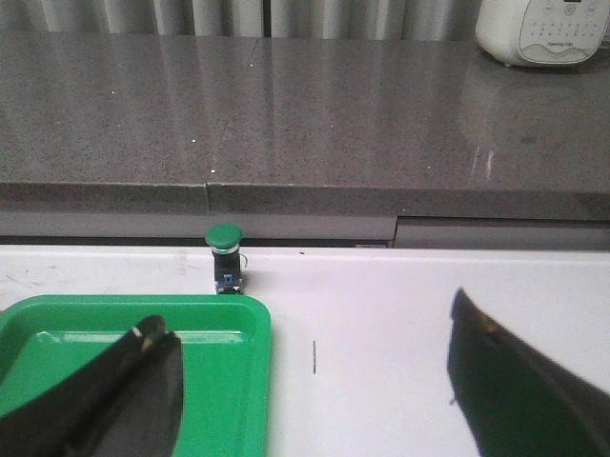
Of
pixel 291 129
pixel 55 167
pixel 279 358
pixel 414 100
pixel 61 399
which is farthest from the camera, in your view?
pixel 414 100

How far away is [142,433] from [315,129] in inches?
23.47

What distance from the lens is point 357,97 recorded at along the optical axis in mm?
771

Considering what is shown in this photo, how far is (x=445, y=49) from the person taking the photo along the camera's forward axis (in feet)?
3.295

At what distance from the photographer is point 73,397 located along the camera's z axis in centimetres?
7.8

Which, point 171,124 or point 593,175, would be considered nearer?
point 593,175

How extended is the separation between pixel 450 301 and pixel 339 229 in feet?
0.505

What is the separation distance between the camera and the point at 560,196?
21.20 inches

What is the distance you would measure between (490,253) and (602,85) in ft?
1.553

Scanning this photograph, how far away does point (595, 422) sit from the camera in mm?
67

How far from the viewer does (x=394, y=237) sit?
1.946 feet

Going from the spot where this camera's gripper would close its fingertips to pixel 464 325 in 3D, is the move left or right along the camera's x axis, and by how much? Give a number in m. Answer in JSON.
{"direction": "right", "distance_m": 0.032}

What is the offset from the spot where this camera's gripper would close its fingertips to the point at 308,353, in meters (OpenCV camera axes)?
(0.003, 0.101, 0.341)

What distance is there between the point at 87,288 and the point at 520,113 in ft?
2.132

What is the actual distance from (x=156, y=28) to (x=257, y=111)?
0.555m

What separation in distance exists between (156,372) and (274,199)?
449 millimetres

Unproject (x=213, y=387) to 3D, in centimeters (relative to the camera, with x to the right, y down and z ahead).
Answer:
(-8.0, 15.3, 42.6)

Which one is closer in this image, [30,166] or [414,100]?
[30,166]

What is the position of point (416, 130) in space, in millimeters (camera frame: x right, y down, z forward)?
(163, -123, 666)

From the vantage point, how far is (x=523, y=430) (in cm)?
8.0

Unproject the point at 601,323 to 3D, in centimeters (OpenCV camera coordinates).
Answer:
(31.3, 11.1, 49.5)

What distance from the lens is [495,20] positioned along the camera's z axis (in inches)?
35.29

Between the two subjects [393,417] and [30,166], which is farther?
[30,166]

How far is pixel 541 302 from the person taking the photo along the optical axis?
1.702 ft

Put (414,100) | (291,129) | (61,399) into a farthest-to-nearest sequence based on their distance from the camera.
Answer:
(414,100) → (291,129) → (61,399)

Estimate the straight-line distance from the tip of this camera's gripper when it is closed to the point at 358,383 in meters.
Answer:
0.342

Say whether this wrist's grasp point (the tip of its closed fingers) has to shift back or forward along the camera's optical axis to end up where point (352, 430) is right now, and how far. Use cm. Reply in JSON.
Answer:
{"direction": "forward", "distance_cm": 27.9}
